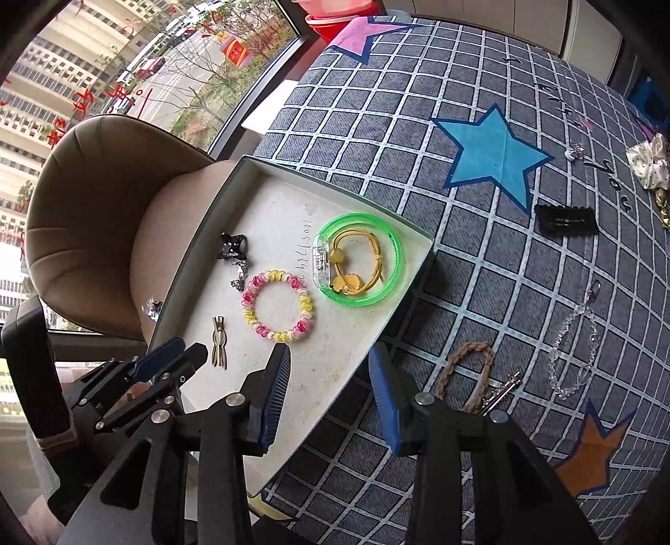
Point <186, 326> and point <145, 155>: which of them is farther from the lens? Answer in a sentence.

Point <145, 155> is further away.

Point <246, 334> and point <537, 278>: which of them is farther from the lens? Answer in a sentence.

Point <246, 334> is further away.

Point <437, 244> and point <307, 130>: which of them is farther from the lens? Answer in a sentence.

Point <307, 130> is further away.

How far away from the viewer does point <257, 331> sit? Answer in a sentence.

It's 230 mm away.

